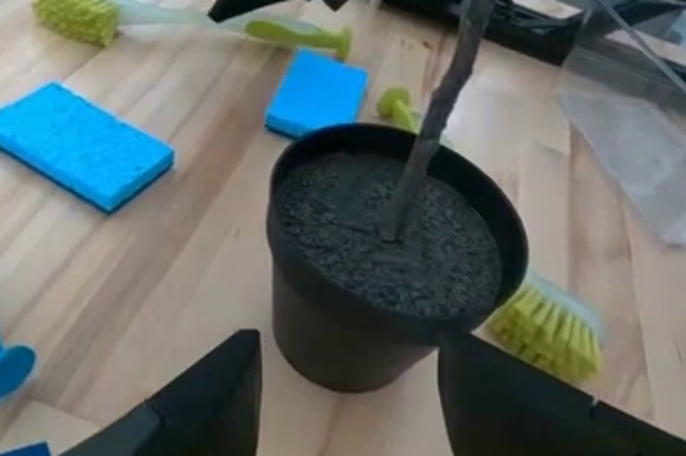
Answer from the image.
left or right the yellow-green dish brush located at (541, 325): right
the yellow-green dish brush located at (541, 325) z-depth: 330 mm
